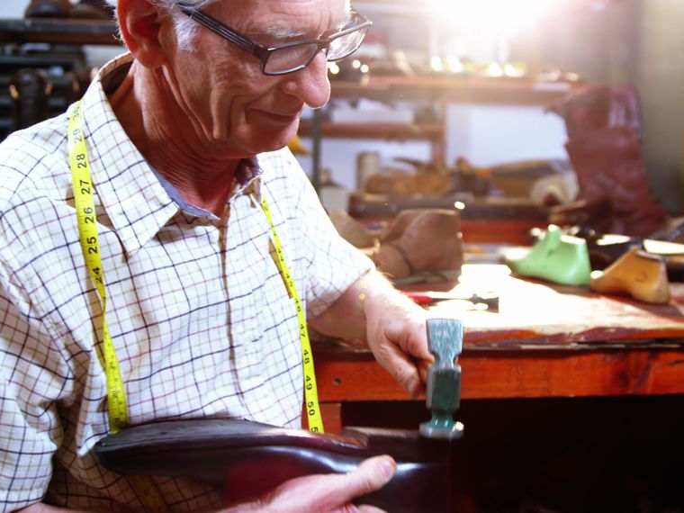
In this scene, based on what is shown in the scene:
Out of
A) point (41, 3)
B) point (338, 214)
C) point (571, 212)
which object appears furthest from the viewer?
point (571, 212)

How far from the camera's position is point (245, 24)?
3.61ft

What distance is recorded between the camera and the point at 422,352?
1.30 meters

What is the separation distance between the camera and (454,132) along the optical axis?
25.9 ft

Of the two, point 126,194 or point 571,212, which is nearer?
point 126,194

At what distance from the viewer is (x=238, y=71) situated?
1.13 m

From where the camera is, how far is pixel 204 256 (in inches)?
50.6

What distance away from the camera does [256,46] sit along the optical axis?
110 cm

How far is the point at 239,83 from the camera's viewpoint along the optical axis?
3.73 feet

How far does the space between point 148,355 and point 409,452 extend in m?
0.45

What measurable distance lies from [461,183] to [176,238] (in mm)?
4262

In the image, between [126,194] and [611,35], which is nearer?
[126,194]

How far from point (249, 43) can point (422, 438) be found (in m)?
0.67

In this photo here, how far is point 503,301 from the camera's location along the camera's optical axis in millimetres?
1944

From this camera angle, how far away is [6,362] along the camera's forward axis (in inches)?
42.2

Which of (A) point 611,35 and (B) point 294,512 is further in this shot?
(A) point 611,35

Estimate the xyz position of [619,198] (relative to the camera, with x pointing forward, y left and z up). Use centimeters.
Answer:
(404, -153, 32)

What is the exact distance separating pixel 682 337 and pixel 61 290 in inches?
50.5

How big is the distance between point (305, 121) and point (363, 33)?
4.63 m

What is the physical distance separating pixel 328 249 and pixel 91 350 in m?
0.57

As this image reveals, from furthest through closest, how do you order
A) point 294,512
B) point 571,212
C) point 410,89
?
point 410,89 → point 571,212 → point 294,512

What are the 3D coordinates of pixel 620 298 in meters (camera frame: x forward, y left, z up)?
(2.01, -0.77, -0.12)

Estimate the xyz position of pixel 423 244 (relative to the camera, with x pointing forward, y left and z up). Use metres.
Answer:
(2.17, -0.24, 0.04)
